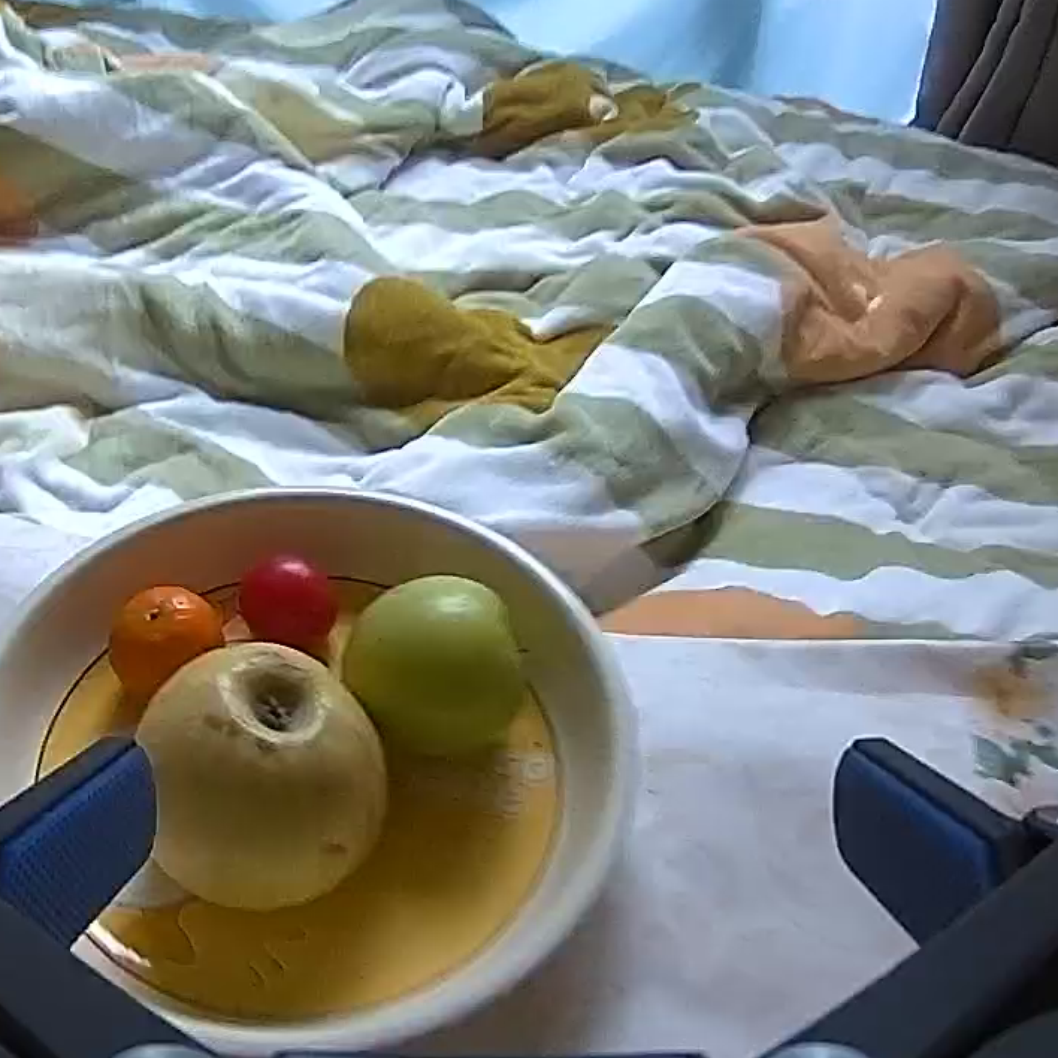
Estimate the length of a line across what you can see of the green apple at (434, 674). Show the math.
True size ≈ 5.1 cm
Edges: (404, 582), (461, 754)
Size in the image = √((461 − 404)² + (754 − 582)²) = 181 px
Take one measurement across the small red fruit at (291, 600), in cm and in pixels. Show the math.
True size ≈ 3.2 cm
Edges: (239, 585), (335, 613)
Size in the image = √((335 − 239)² + (613 − 585)²) = 100 px
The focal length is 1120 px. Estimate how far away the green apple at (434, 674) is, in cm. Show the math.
Depth = focal length × true size ÷ size in the image = 1120 × 5.1 ÷ 181 = 31.6 cm
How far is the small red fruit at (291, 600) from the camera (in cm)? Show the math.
Depth = focal length × true size ÷ size in the image = 1120 × 3.2 ÷ 100 = 35.8 cm
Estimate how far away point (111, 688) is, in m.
0.338
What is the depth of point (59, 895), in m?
0.101
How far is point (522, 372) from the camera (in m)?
0.721
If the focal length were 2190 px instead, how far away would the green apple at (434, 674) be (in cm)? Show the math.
Depth = focal length × true size ÷ size in the image = 2190 × 5.1 ÷ 181 = 61.7 cm
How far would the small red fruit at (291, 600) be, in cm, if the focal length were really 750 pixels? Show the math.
Depth = focal length × true size ÷ size in the image = 750 × 3.2 ÷ 100 = 24.0 cm
